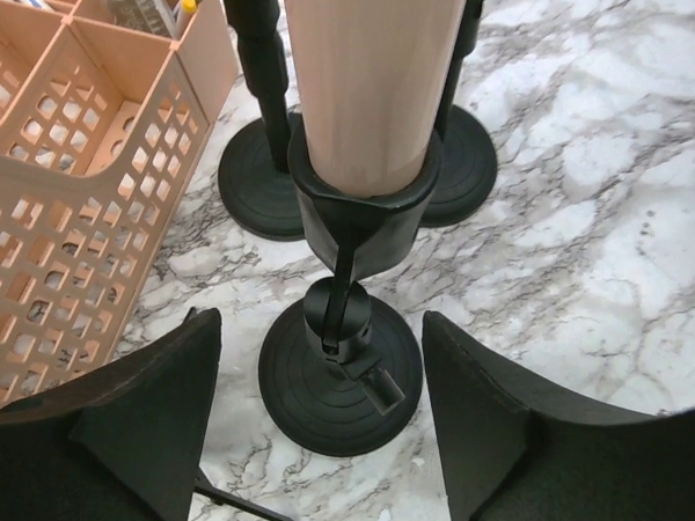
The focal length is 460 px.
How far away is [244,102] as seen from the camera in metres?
0.391

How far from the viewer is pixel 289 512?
0.945 feet

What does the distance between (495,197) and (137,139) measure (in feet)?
0.869

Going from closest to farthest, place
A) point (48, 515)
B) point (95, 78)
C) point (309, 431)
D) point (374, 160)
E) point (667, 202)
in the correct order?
point (48, 515)
point (374, 160)
point (309, 431)
point (95, 78)
point (667, 202)

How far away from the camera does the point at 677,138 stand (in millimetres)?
385

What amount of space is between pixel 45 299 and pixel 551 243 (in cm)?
34.2

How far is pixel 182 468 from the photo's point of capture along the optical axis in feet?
0.358

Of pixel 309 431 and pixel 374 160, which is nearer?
pixel 374 160

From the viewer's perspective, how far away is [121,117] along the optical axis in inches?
14.86

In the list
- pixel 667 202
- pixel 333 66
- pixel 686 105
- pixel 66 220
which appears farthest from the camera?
pixel 686 105

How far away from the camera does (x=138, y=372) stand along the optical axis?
9.2 cm

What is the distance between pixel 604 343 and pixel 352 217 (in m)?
0.284

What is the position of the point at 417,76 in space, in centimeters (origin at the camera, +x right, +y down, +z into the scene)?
(1.4, -3.7, 9.3)

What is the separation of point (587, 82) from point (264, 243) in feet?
1.043

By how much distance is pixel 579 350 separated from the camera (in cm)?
32.5

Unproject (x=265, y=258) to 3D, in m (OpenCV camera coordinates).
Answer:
(-0.062, -0.001, 0.345)

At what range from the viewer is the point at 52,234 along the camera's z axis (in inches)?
9.19

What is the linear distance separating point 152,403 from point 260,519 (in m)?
0.238

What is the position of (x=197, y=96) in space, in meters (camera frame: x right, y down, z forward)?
(-0.114, -0.124, 0.342)

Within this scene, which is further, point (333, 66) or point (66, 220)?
point (66, 220)

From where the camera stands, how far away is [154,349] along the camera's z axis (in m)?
0.107

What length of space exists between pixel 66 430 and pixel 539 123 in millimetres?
409
